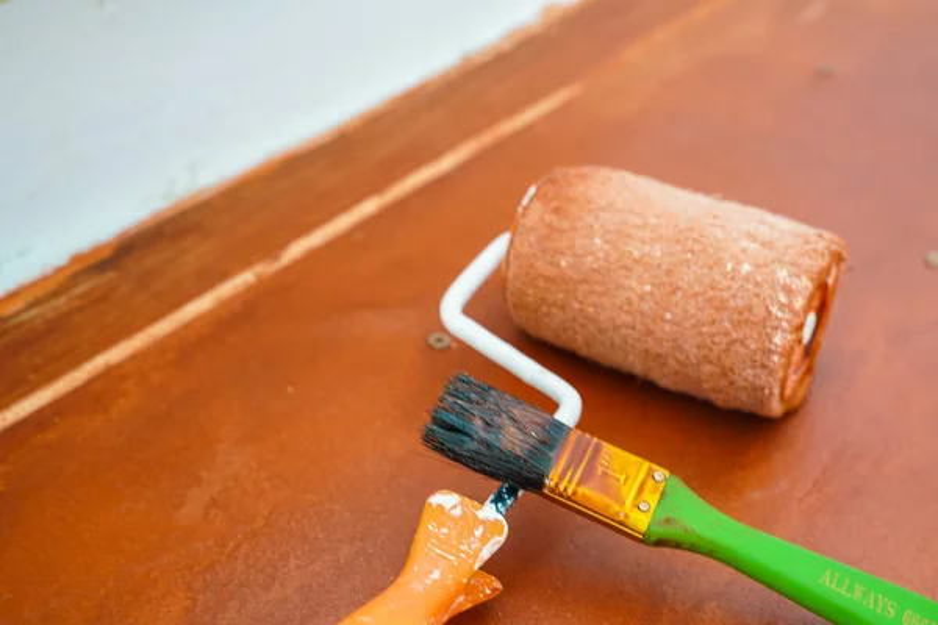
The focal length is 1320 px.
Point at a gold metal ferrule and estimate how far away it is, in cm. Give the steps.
Location: (605, 483)
Opposite edges: (557, 460), (655, 507)
Size in pixels = √((655 − 557)² + (507 − 460)²) = 109 px
Real size ≈ 3.2 cm
Distance = focal length × real size / size in pixels = 1320 × 3.2 / 109 = 38.8 cm
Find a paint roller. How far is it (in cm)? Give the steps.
Location: (637, 316)
Opposite edges: (346, 621), (782, 217)
Size in pixels = √((782 − 346)² + (621 − 217)²) = 594 px
Real size ≈ 20.3 cm
Distance = focal length × real size / size in pixels = 1320 × 20.3 / 594 = 45.1 cm
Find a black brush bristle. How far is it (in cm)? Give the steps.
Location: (494, 433)
Opposite edges: (435, 407), (554, 460)
Size in pixels = √((554 − 435)² + (460 − 407)²) = 130 px
Real size ≈ 4.0 cm
Distance = focal length × real size / size in pixels = 1320 × 4.0 / 130 = 40.6 cm
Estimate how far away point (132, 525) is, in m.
0.430
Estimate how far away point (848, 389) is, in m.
0.478
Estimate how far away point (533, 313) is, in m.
0.473
